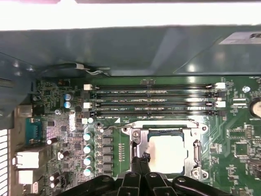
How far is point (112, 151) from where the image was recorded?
198 millimetres

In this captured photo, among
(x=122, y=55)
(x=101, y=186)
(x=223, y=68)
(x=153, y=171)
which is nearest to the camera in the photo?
(x=101, y=186)

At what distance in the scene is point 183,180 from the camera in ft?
0.354

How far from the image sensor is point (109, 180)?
10.3 cm

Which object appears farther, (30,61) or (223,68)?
(223,68)

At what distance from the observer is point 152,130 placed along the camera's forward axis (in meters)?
0.194

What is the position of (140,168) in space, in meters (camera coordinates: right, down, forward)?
(0.008, 0.057, 0.132)

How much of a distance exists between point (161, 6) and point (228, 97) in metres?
0.188

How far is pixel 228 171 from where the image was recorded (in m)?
0.196

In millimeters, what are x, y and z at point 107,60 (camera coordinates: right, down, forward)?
(-20, -33, 142)

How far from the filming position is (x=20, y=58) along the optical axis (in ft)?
0.406

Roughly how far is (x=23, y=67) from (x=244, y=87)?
241 mm

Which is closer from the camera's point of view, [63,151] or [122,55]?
[122,55]

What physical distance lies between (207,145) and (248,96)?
79 millimetres

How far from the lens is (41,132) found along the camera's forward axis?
20.0 cm

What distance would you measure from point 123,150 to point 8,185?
0.123 metres

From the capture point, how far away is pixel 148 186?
9.6cm
